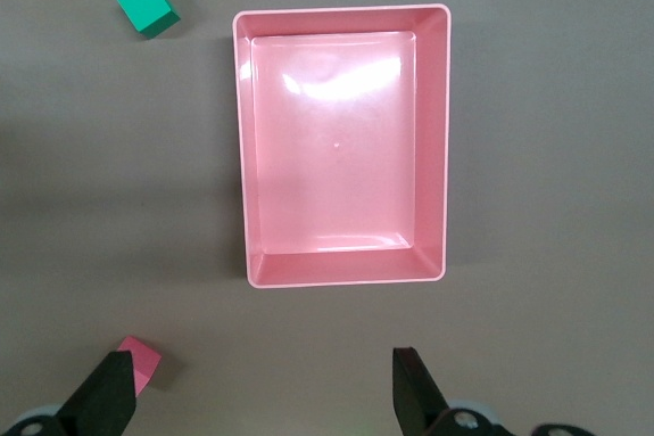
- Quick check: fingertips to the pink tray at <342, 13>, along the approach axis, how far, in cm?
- 35.8 centimetres.
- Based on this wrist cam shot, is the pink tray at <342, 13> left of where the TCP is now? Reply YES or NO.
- NO.
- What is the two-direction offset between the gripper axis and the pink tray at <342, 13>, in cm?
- 7.1 centimetres to the right, 22.4 centimetres up.
